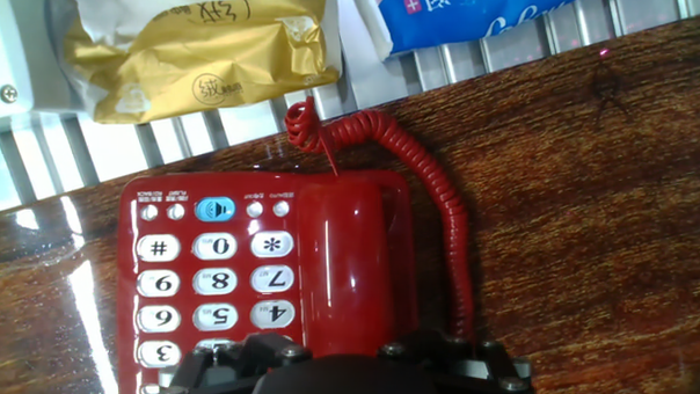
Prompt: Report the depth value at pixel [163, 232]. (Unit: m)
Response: 0.287 meters

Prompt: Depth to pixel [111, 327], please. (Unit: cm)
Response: 32.7 centimeters

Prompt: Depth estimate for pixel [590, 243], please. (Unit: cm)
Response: 31.7 centimeters

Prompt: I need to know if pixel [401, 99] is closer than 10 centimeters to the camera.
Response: No

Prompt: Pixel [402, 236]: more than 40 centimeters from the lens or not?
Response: No

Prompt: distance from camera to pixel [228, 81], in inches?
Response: 10.8 inches

